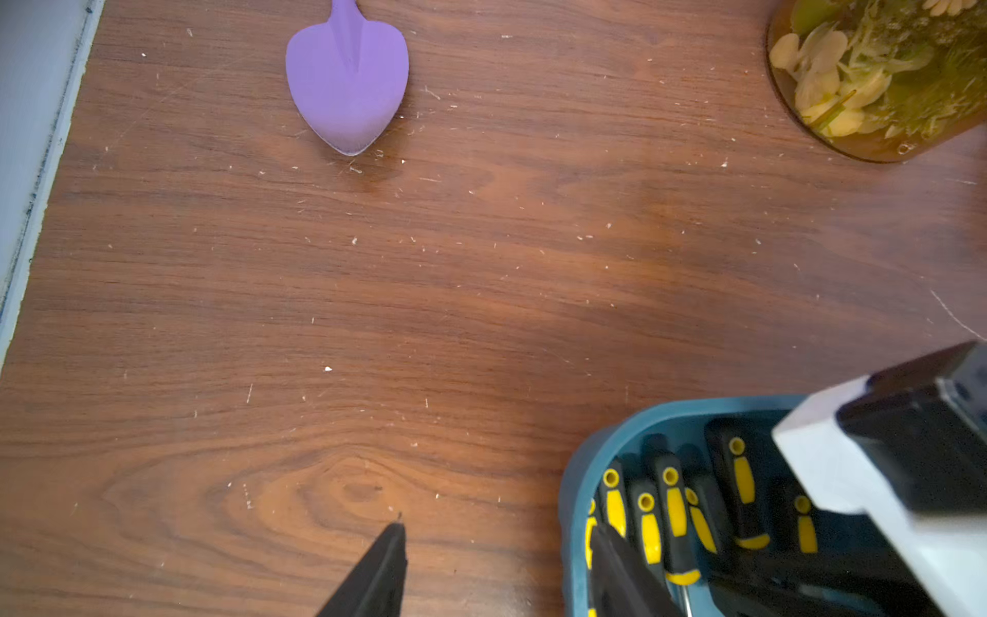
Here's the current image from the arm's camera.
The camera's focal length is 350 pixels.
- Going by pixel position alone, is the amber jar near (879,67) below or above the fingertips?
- The amber jar near (879,67) appears above the fingertips in the photo.
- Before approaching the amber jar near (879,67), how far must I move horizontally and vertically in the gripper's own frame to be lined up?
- The gripper should go 22cm right and 13cm up.
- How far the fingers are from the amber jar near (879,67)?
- I estimate 31cm.
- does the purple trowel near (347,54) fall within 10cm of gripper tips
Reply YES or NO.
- NO
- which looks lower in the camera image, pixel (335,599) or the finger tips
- In the camera image, pixel (335,599) appears lower than the finger tips.
